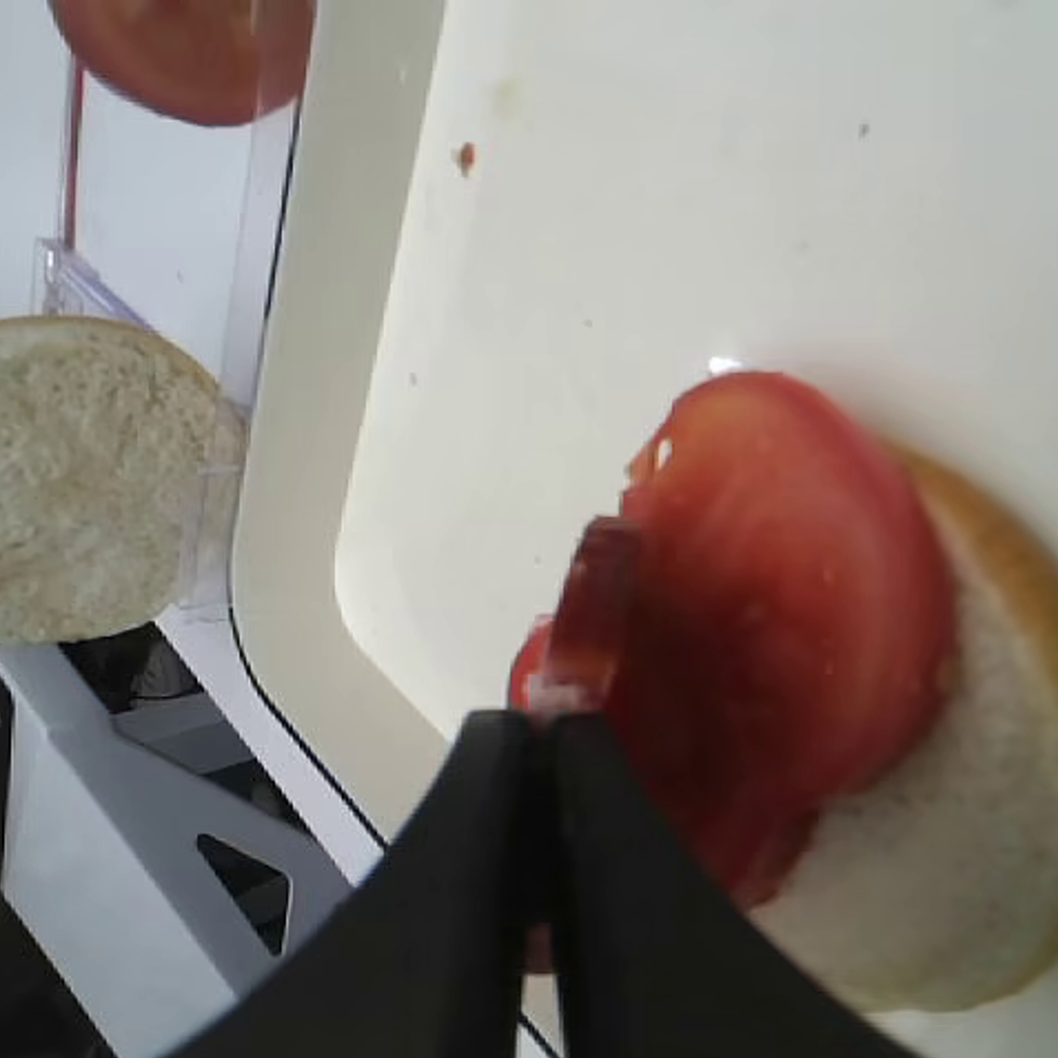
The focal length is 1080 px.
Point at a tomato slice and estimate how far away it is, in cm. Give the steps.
Position in the image: (202, 60)
Endpoints: (80, 63), (307, 63)
Span in pixels = 307 - 80 = 227 px
Real span ~ 4.5 cm
Distance = focal length * real span / span in pixels = 1080 * 4.5 / 227 = 21.4 cm
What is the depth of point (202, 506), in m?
0.279
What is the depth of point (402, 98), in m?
0.223
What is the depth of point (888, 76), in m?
0.151
